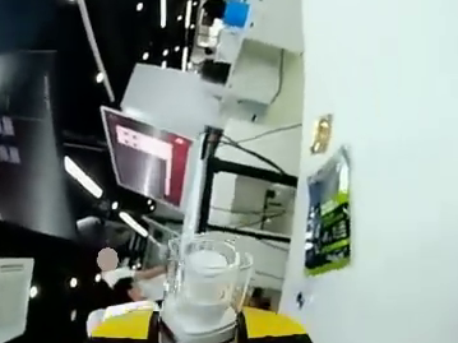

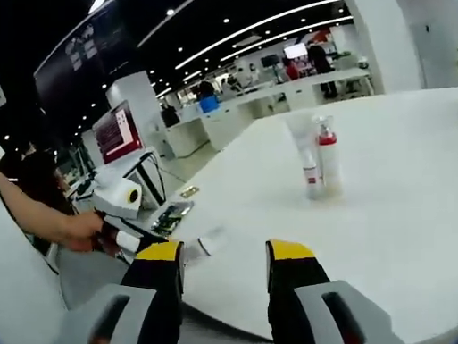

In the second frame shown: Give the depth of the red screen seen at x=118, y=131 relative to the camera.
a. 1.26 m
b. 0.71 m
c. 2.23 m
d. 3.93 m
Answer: b. 0.71 m
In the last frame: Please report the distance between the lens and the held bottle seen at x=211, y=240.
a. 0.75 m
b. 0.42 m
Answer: b. 0.42 m
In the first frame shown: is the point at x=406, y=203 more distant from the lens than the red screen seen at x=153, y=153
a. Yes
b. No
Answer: b. No
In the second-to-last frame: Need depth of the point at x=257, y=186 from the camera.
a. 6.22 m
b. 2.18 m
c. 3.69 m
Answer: b. 2.18 m
